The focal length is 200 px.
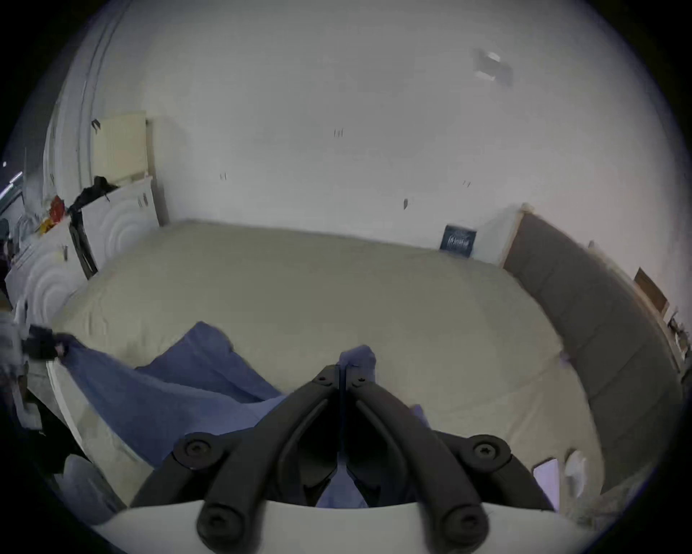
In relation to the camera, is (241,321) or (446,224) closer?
(241,321)

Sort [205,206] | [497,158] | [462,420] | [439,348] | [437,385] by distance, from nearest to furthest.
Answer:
[462,420], [437,385], [439,348], [497,158], [205,206]

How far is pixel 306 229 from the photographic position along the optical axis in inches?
39.98

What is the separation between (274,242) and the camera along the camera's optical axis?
919 mm

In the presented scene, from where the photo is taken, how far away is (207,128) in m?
0.771

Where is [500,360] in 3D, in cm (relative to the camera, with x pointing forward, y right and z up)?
(42.4, 41.8, -22.5)

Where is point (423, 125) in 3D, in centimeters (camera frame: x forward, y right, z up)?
(69.0, 33.5, 66.0)

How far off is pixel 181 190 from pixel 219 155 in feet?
1.360

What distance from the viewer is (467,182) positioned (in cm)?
78.0

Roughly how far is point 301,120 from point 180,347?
0.978 metres

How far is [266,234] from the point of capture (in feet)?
3.268

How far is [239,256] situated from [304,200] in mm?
411

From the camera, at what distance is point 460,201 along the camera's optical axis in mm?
832

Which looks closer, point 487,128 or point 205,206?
point 487,128

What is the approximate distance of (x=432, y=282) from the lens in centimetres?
74.7

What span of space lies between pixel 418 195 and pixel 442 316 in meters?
0.570

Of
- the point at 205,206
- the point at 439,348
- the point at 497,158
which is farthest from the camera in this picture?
the point at 205,206

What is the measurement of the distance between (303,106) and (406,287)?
909mm

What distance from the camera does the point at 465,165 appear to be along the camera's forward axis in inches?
29.25

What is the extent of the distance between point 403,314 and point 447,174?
67.8cm

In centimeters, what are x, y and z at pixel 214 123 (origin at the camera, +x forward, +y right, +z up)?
(75.6, -72.3, 84.6)

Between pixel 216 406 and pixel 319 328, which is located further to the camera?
pixel 319 328

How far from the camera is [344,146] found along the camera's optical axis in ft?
2.597
